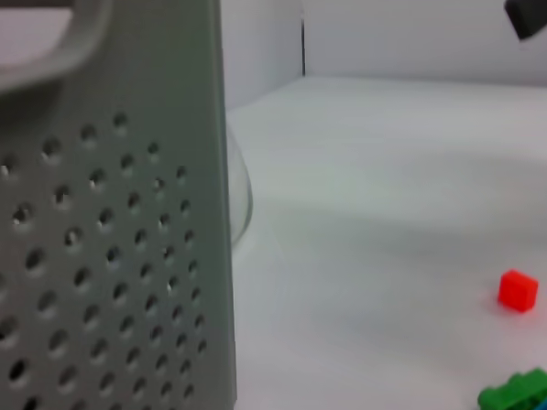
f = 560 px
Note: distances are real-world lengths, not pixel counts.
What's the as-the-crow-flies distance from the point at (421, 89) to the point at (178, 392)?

About 61.5 centimetres.

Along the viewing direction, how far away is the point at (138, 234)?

About 14.1 centimetres.

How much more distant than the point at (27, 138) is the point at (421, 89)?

About 60.3 centimetres.

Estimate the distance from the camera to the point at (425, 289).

About 30.8 centimetres.

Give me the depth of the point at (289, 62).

About 78.1 centimetres.

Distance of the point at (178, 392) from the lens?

About 17.0 centimetres.

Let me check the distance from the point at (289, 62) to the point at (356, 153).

About 31.2 centimetres.

